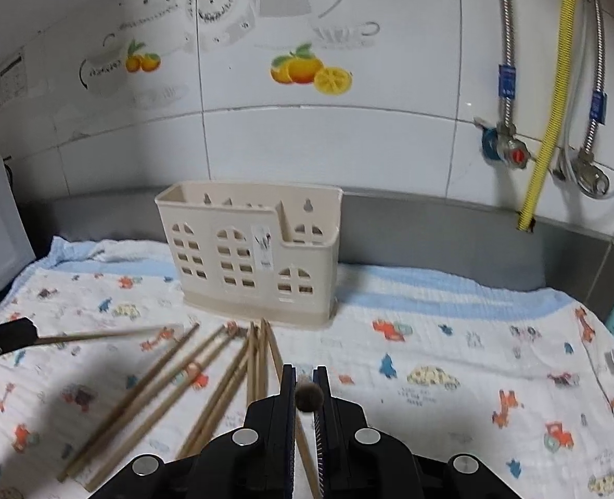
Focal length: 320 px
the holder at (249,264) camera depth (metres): 0.322
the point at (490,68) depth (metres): 0.304
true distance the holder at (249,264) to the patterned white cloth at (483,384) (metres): 0.272
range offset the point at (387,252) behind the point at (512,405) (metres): 0.186
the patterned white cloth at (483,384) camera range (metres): 0.269
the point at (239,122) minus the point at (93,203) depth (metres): -0.068
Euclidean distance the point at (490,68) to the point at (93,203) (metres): 0.635
